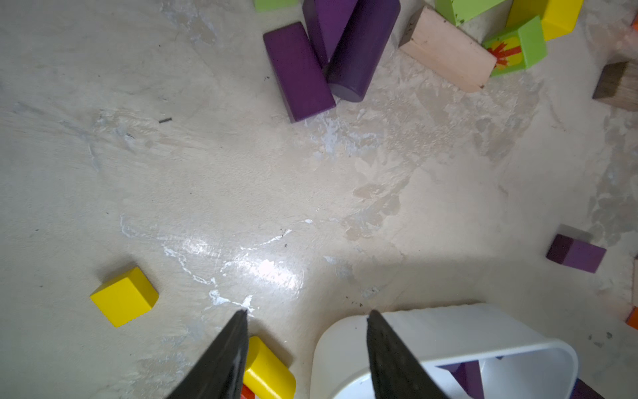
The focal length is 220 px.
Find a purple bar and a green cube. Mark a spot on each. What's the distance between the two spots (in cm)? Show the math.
Purple bar: at (309, 98), depth ~ 14.7 cm
Green cube: at (519, 47), depth ~ 16.2 cm
Difference across the image ~ 15.9 cm
Depth difference = 16.2 - 14.7 = 1.5 cm
Total distance = sqrt(difference across the image**2 + depth difference**2) = sqrt(15.9**2 + 1.5**2) = 16.0 cm
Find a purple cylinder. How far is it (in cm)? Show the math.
Position in the image: (375, 14)
Edges: (341, 37), (381, 54)
Size in pixels = sqrt((381 - 341)**2 + (54 - 37)**2) = 43 px
Real size ~ 2.9 cm
Depth = focal length * real size / size in pixels = 220 * 2.9 / 43 = 14.8 cm
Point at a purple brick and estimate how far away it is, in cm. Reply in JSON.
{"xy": [563, 251], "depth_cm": 24.2}
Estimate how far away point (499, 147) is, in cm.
21.0
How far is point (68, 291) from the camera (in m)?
0.169
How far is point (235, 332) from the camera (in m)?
0.079
